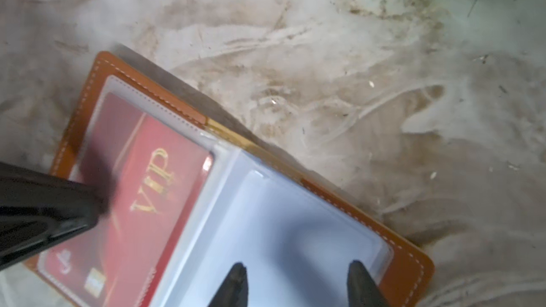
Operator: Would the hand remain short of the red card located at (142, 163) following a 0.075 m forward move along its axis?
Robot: No
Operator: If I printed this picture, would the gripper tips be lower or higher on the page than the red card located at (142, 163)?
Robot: The gripper tips are lower in the picture.
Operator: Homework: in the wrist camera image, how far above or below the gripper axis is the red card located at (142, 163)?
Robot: Offset is 0.018 m up.
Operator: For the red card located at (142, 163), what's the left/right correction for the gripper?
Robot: Around 0.066 m left.
